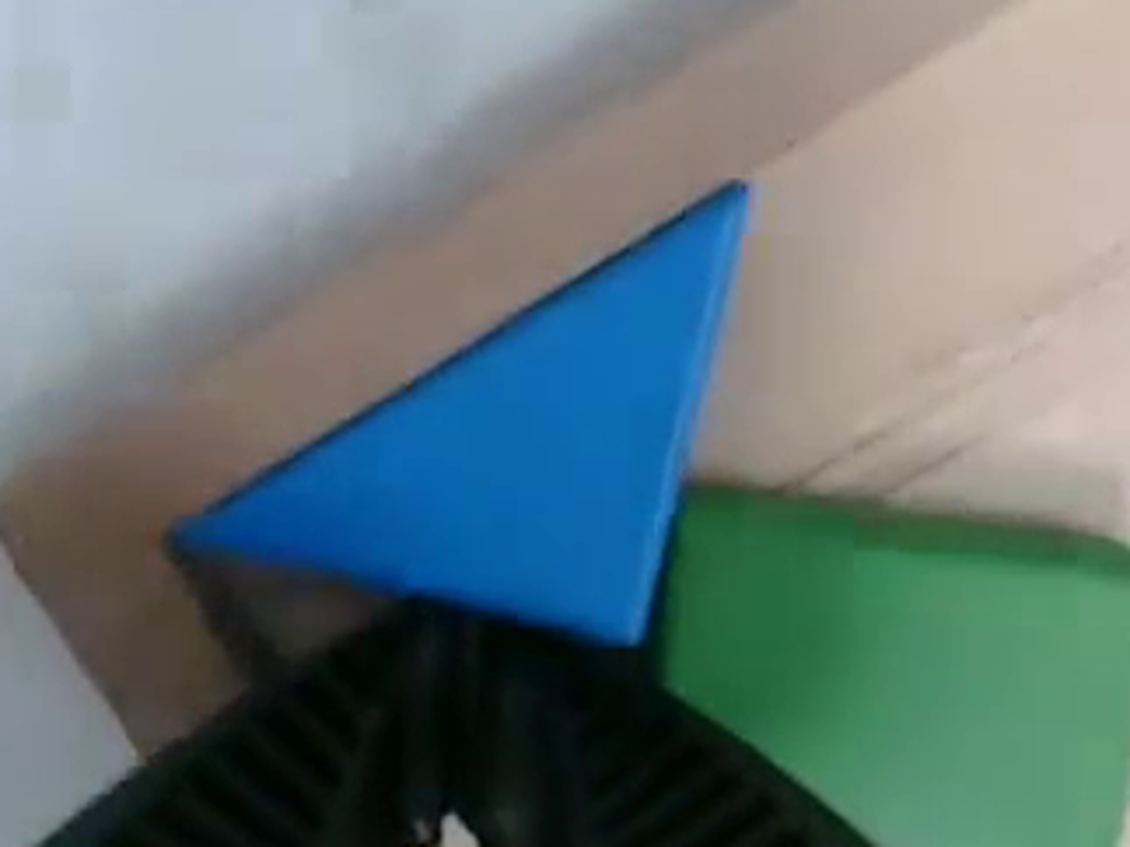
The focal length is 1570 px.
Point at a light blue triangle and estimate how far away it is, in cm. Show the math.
Location: (484, 446)
Edges: (456, 355), (635, 643)
Size in pixels = √((635 - 456)² + (643 - 355)²) = 339 px
Real size ≈ 2.5 cm
Depth = focal length · real size / size in pixels = 1570 · 2.5 / 339 = 11.6 cm
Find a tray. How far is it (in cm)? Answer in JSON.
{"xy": [939, 36], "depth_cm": 11.2}
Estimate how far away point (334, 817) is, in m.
0.101
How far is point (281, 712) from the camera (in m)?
0.110
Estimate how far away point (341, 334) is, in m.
0.113
